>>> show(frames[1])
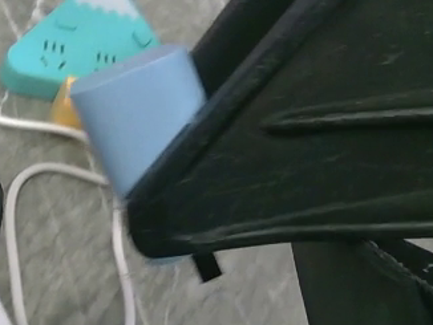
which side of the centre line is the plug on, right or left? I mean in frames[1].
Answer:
left
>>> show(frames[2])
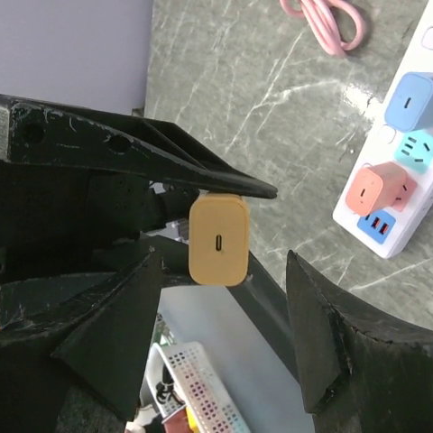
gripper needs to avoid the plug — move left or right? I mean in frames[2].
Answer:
left
